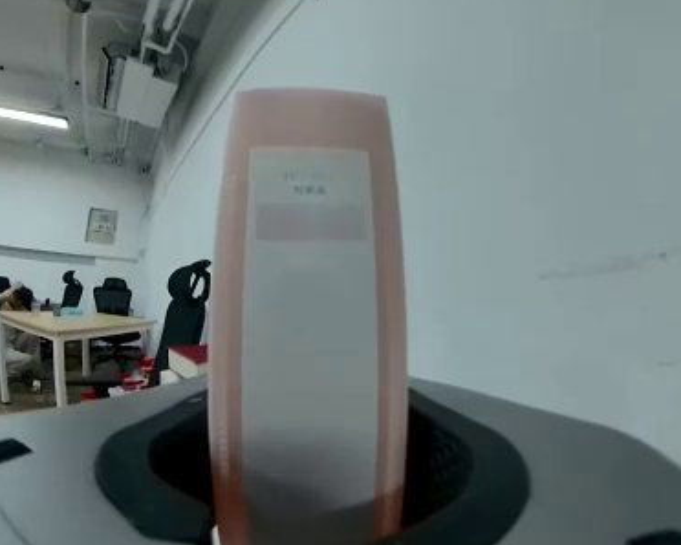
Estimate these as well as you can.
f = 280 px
[request] depth of the point at column 231, row 26 relative to the point at column 469, row 125, how much more
[reply] about 119 cm
[request] How far is the point at column 427, row 238 from the point at column 191, row 85?
[reply] about 318 cm
[request] Please tell me the depth of the point at column 119, row 361 as seen from the camera.
[reply] about 299 cm
[request] Quick one: the point at column 495, row 308 nearer the lens than the point at column 191, row 85? Reply YES or NO.
[reply] YES
[request] Depth to the point at column 427, row 238, please.
[reply] about 45 cm
